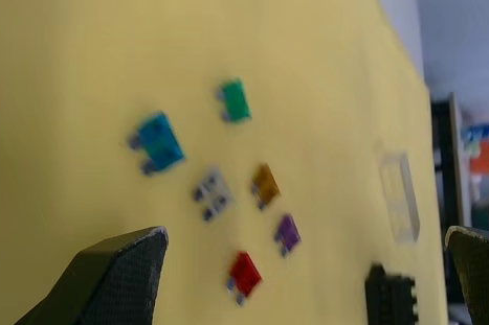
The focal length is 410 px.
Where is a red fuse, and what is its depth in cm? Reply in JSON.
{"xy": [244, 276], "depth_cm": 18.4}
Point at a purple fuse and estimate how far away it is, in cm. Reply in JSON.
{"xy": [286, 234], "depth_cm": 22.3}
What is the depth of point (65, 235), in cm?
11.5
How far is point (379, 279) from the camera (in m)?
0.335
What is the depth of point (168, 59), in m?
0.160
